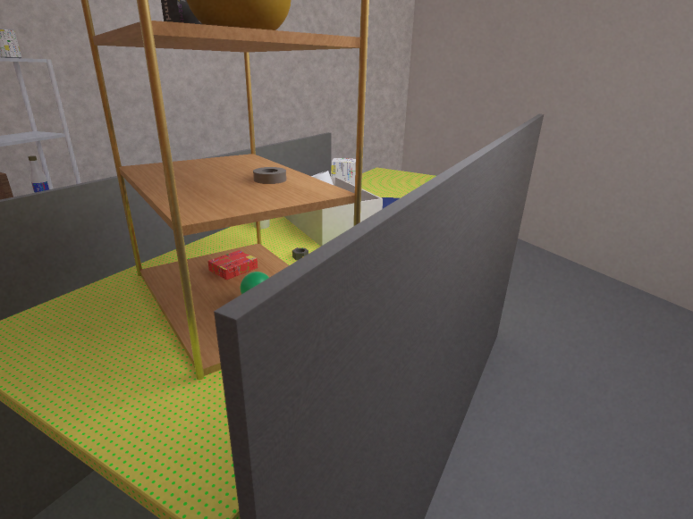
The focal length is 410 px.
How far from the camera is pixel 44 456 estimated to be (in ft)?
4.119

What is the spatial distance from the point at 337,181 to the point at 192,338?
925 mm

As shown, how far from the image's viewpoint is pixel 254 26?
0.635 meters

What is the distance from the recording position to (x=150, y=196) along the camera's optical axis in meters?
0.696

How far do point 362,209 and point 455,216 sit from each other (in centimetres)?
48.8

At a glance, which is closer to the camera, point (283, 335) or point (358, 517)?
point (283, 335)

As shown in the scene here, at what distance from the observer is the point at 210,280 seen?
37.61 inches

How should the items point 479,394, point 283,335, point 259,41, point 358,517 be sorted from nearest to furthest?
1. point 283,335
2. point 259,41
3. point 358,517
4. point 479,394

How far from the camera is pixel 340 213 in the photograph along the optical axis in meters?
1.175

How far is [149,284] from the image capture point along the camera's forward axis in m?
0.933

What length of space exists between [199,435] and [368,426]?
23.4 cm

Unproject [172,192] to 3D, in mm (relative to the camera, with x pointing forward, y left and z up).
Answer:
(544, 230, 88)

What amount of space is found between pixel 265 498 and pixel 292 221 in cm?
105.9

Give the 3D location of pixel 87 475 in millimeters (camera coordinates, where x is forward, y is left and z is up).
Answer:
(1402, 877, -732)

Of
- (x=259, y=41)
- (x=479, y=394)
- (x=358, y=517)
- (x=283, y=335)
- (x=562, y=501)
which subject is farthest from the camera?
(x=479, y=394)

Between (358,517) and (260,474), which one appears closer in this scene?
(260,474)

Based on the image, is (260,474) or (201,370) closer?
(260,474)

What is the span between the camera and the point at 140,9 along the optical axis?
45.7 centimetres

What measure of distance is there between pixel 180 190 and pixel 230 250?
39.4 centimetres

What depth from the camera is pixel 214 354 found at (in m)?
0.713

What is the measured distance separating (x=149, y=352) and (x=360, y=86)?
0.583 metres

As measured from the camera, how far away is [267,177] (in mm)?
785

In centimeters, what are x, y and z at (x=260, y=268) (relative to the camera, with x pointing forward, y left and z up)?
(102.1, 21.2, -2.2)
